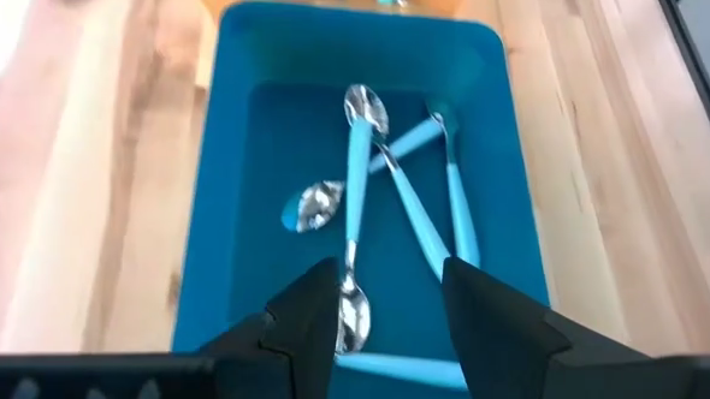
please estimate depth for the spot at pixel (608, 242)
Answer:
Depth: 289 millimetres.
So how far is the teal tray near (216, 166) from the spot at pixel (525, 77)?
Answer:
About 271 millimetres.
Give the depth of the spot at pixel (114, 359) relative to the camera.
Answer:
Approximately 35 millimetres.
Could you work out the distance between the spot at pixel (477, 329) and the spot at pixel (609, 268)?
Answer:
The distance is about 257 millimetres.
Say the depth of the teal tray near (216, 166).
Answer:
Maybe 227 millimetres.
Relative to the camera, is the spot at pixel (477, 329) farther off than the spot at pixel (609, 268)?
Answer:
No
How far into the scene is the spot at pixel (525, 77), counting from the camera?
Answer:
Around 341 millimetres.
